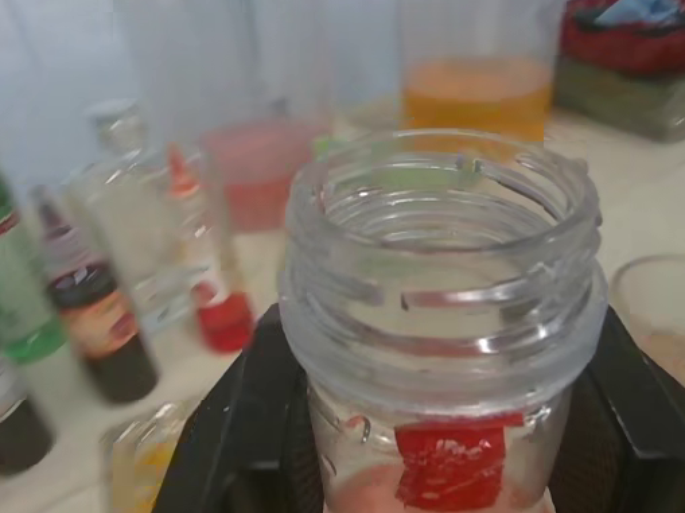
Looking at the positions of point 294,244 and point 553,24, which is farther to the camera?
point 553,24

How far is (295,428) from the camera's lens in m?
0.062

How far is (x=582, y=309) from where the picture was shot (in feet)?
0.202

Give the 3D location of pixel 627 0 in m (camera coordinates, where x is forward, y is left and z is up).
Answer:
(0.590, -0.331, 0.297)

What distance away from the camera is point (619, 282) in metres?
0.239

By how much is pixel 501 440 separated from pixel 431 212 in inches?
1.32

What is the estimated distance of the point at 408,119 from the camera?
58.7cm

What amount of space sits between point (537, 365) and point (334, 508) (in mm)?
34

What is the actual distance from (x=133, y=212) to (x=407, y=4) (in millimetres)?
333

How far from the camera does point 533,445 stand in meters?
0.063

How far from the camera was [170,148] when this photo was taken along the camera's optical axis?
308 mm

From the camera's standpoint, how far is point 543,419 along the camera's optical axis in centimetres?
6.1

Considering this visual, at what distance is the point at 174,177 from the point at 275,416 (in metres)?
0.273

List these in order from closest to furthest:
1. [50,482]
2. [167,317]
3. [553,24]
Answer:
[50,482] < [167,317] < [553,24]

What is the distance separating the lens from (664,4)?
1.914 feet

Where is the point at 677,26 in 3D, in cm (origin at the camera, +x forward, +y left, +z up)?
(54.7, -36.3, 24.9)

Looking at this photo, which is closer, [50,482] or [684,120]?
[50,482]

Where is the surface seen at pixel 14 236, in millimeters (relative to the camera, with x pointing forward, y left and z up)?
(332, 200, 12)

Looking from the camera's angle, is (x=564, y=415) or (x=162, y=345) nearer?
(x=564, y=415)

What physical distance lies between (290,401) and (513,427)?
0.026m

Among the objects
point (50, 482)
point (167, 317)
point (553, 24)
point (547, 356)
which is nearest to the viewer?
point (547, 356)

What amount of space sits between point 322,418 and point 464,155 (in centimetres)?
4.2

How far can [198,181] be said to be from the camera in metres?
0.322
